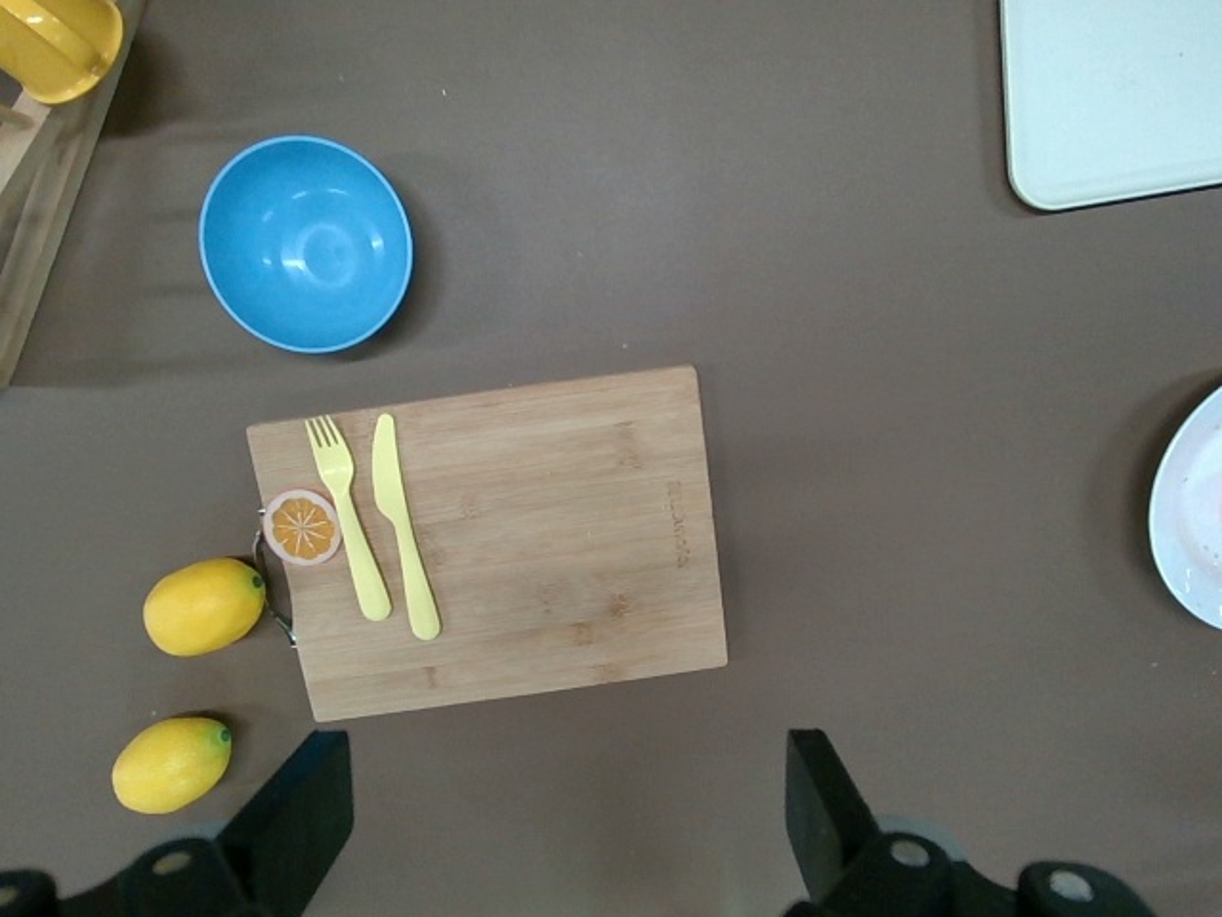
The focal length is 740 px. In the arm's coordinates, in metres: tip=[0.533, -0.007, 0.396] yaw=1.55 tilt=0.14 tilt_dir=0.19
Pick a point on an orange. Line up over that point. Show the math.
Orange: pixel (298, 520)
Where the gripper would land: (586, 434)
Error right in the picture ≈ -0.214 m
Error up in the picture ≈ -0.058 m
Picture right, in the arm's axes = (cos(yaw), sin(yaw)) = (cos(1.55), sin(1.55)) = (0.021, 1.000)
Picture up, in the arm's axes = (-sin(yaw), cos(yaw)) = (-1.000, 0.021)
Move = error right × picture right + error up × picture up = -0.214 × (0.021, 1.000) + (-0.058) × (-1.000, 0.021) = (0.054, -0.215) m
Target = tip + move = (0.533, -0.007) + (0.054, -0.215) = (0.587, -0.222) m
Distance to move = √(0.054² + (-0.215)²) = 0.222 m
Already lined up (within 0.02 m)? 0.222 ≥ 0.02, so no
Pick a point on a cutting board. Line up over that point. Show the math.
Cutting board: pixel (558, 495)
Where the gripper would land: (586, 434)
Error right in the picture ≈ -0.022 m
Error up in the picture ≈ -0.045 m
Picture right, in the arm's axes = (cos(yaw), sin(yaw)) = (cos(1.55), sin(1.55)) = (0.021, 1.000)
Picture up, in the arm's axes = (-sin(yaw), cos(yaw)) = (-1.000, 0.021)
Move = error right × picture right + error up × picture up = -0.022 × (0.021, 1.000) + (-0.045) × (-1.000, 0.021) = (0.045, -0.023) m
Target = tip + move = (0.533, -0.007) + (0.045, -0.023) = (0.578, -0.030) m
Distance to move = √(0.045² + (-0.023)²) = 0.051 m
Already lined up (within 0.02 m)? 0.051 ≥ 0.02, so no
